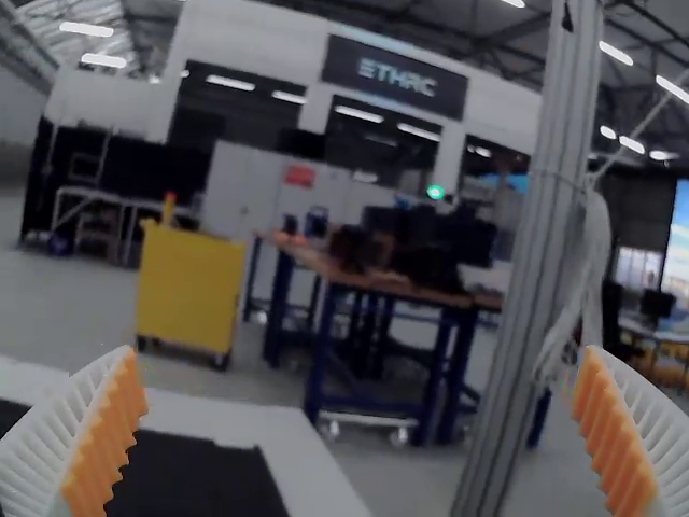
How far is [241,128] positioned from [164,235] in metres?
2.64

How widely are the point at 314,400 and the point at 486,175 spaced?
13.902 ft

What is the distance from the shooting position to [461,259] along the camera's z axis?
3.37 metres

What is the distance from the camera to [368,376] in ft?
15.02

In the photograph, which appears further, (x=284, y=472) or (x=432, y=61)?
(x=432, y=61)

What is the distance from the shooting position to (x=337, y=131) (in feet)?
21.08

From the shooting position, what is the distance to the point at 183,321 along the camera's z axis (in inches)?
157.87

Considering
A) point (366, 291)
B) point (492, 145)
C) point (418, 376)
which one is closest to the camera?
point (366, 291)

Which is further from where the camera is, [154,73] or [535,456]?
[154,73]

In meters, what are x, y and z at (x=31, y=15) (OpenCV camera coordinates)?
(-4.367, -3.485, 6.144)

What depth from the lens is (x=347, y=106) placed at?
253.21 inches

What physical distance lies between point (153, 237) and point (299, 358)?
1.74 metres

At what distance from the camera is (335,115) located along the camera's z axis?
6410mm

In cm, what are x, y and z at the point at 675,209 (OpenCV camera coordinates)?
(430.6, -82.6, 677.2)

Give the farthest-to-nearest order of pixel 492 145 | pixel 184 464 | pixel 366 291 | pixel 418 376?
pixel 492 145, pixel 418 376, pixel 366 291, pixel 184 464

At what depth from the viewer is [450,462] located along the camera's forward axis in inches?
129.88

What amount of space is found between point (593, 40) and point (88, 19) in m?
7.47

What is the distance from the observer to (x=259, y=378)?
4.22m

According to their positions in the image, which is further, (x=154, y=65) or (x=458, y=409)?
(x=154, y=65)

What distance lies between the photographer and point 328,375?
14.469 ft

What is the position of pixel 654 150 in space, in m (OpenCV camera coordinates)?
(4.195, -1.688, 7.101)

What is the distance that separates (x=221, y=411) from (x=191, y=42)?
5829 mm

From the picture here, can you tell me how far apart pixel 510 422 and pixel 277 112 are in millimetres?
5738
